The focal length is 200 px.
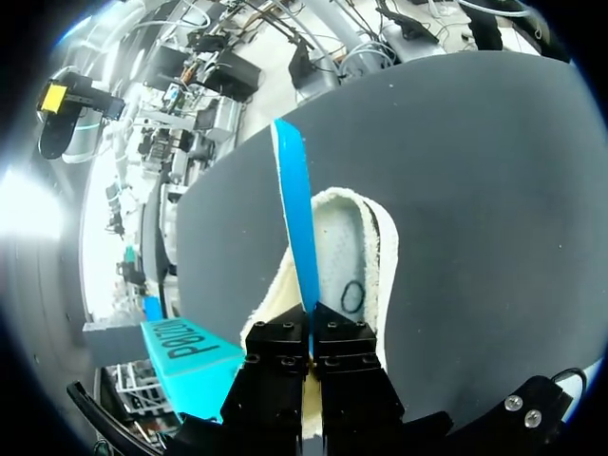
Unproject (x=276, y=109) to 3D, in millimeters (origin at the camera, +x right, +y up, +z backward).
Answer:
(-274, 1030, -1424)

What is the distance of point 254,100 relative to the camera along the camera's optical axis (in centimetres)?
166.9

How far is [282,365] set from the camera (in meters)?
0.066

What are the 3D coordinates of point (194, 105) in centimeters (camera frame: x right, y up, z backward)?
(-214.0, 236.5, -269.3)

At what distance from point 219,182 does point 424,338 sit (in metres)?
0.409

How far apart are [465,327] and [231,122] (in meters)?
2.100

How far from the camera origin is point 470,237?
0.396ft

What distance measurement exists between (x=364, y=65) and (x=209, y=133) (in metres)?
1.490

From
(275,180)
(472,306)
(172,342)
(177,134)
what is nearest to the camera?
(472,306)

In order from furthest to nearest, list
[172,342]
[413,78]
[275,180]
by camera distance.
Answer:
[172,342] → [275,180] → [413,78]

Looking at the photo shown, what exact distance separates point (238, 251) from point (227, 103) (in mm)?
1994

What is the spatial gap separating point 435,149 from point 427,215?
0.195ft

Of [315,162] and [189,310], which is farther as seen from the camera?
[189,310]

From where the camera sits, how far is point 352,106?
19.0 cm

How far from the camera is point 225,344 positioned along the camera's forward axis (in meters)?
0.319

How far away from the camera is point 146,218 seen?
132.5 cm

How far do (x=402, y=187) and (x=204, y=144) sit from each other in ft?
7.522

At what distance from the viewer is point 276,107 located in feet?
4.678

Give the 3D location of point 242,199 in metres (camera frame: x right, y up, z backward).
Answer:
(-0.107, 0.054, -0.303)

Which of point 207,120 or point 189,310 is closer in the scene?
point 189,310

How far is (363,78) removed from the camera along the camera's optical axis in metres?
0.181

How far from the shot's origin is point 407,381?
0.457 feet

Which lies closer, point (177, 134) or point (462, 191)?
point (462, 191)
